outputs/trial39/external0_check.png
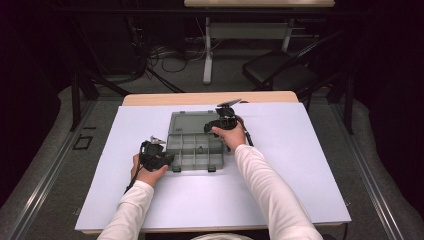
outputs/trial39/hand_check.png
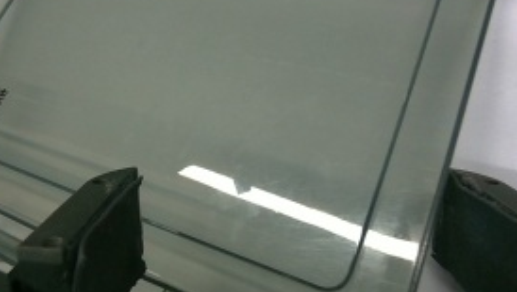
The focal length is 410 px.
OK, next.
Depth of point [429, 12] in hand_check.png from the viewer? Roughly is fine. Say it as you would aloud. One hundred nineteen millimetres
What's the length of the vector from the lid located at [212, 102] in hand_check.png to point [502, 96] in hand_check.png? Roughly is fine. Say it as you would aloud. Eighty-three millimetres
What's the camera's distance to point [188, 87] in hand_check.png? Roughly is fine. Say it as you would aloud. One hundred forty millimetres
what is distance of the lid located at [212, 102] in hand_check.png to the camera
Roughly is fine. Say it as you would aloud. One hundred thirty-five millimetres
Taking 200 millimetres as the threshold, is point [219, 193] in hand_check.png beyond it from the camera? No
